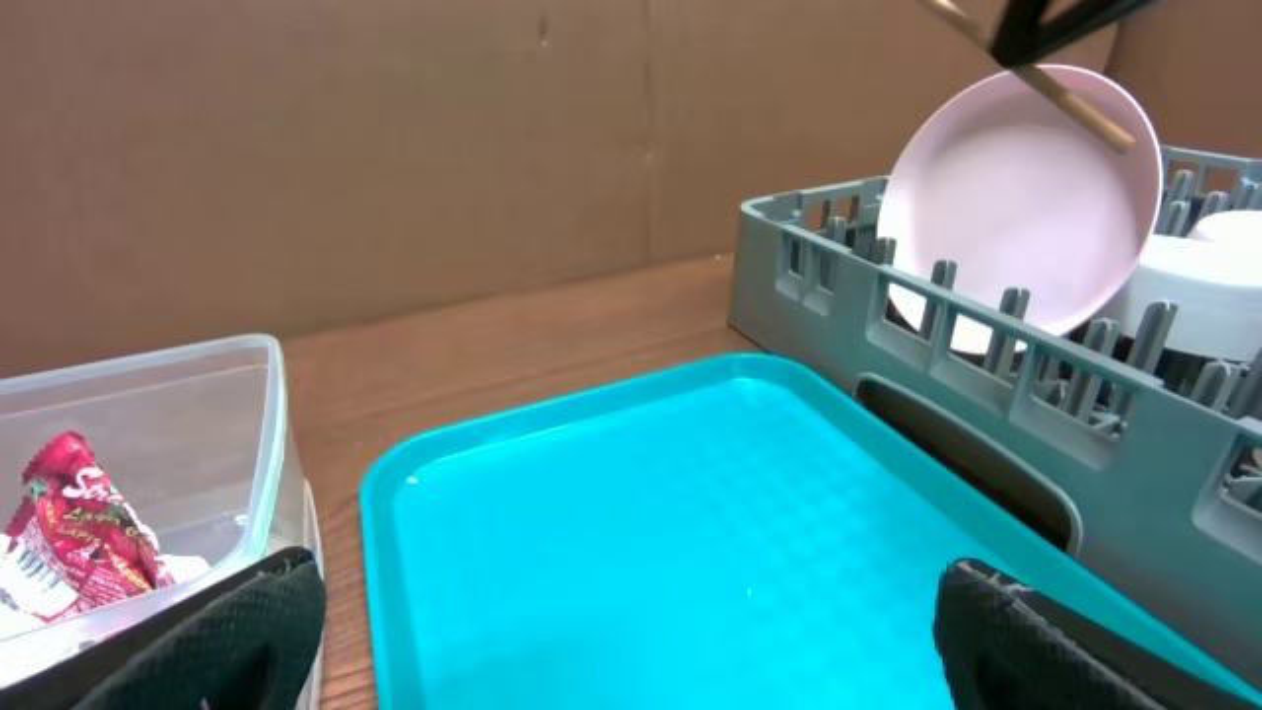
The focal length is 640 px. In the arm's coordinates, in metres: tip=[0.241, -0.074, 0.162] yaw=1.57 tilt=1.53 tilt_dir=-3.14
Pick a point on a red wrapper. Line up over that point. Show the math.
Red wrapper: pixel (75, 525)
Spot straight below the gripper: below the image
Error right in the image: about -0.215 m
Error up in the image: about 0.114 m
Image right, in the arm's axes = (cos(yaw), sin(yaw)) = (cos(1.57), sin(1.57)) = (0.001, 1.000)
Image up, in the arm's axes = (-sin(yaw), cos(yaw)) = (-1.000, 0.001)
Move = error right * image right + error up * image up = -0.215 * (0.001, 1.000) + 0.114 * (-1.000, 0.001) = (-0.114, -0.215) m
New position = tip + move = (0.241, -0.074) + (-0.114, -0.215) = (0.127, -0.289) m
Distance to move = sqrt((-0.114)^2 + (-0.215)^2) = 0.243 m
Lined up to begin with (within 0.02 m)? 0.243 >= 0.02, so no
